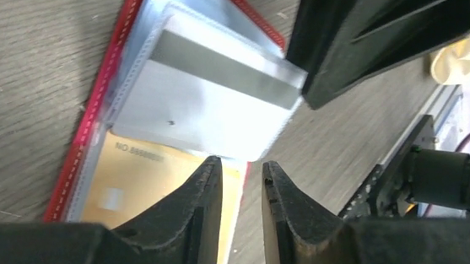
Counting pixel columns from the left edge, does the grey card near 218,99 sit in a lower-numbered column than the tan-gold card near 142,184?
No
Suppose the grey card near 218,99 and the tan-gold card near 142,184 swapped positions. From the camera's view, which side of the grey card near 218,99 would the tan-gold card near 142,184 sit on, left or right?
Right
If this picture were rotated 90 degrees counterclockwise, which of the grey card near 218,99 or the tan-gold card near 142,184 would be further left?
The grey card
